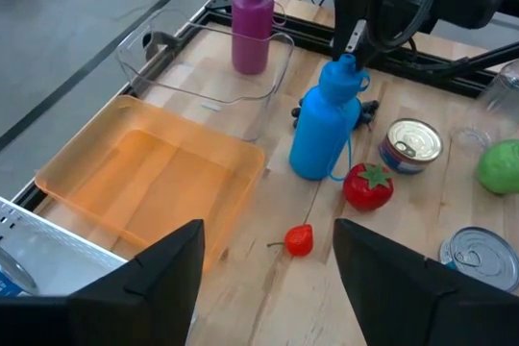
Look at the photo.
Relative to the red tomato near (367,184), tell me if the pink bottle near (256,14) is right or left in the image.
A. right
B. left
B
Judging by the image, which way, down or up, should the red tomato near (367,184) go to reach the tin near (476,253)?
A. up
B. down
B
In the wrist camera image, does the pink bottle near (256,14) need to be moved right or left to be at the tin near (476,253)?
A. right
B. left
A
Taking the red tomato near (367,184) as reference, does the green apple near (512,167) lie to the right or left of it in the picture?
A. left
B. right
B
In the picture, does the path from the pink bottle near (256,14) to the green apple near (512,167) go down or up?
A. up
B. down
B
